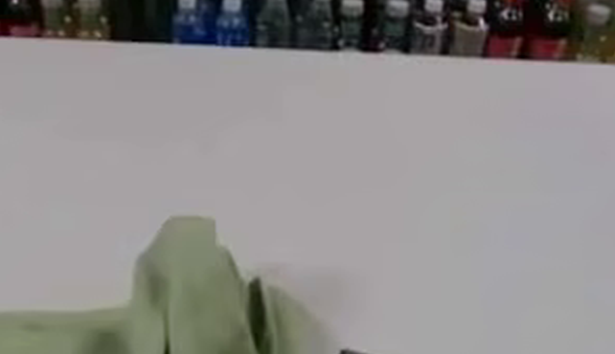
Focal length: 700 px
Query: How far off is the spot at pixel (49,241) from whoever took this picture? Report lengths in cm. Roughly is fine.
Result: approx. 34 cm
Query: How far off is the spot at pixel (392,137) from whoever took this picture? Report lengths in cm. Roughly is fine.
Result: approx. 46 cm
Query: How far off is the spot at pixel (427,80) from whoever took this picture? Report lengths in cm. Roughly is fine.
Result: approx. 53 cm
